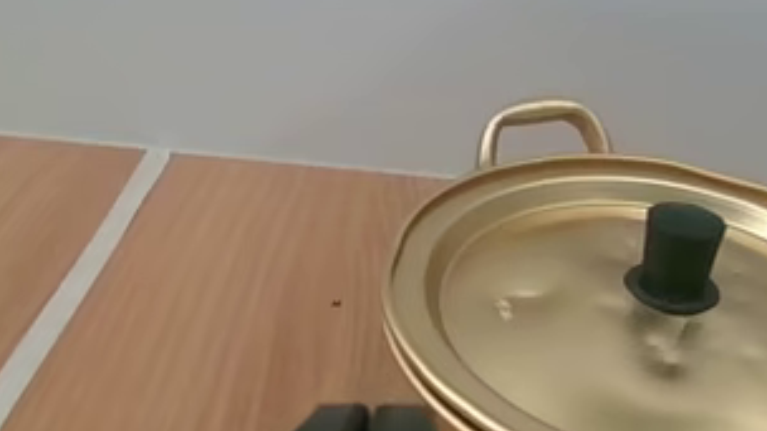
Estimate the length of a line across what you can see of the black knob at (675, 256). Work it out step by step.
Actual size ~ 3.2 cm
Edge pixels: (669, 313), (681, 203)
Apparent size = sqrt((681 - 669)**2 + (313 - 203)**2) = 111 px
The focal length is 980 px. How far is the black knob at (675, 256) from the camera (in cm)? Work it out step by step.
Distance from the camera = focal length * actual size / apparent size = 980 * 3.2 / 111 = 28.3 cm
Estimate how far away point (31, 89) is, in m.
0.483
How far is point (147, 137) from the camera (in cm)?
49.4
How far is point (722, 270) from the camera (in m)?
0.303
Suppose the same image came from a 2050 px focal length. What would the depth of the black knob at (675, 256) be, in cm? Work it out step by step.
Distance from the camera = focal length * actual size / apparent size = 2050 * 3.2 / 111 = 59.1 cm
